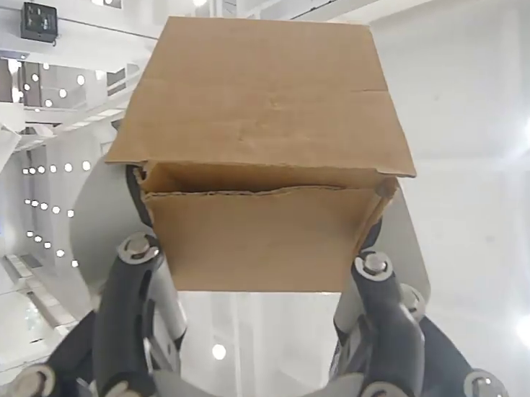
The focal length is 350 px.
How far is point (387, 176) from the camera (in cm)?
9.7
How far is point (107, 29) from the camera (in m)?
6.54
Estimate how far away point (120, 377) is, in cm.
6.4
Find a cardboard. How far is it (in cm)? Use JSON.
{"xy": [265, 136], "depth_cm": 10.0}
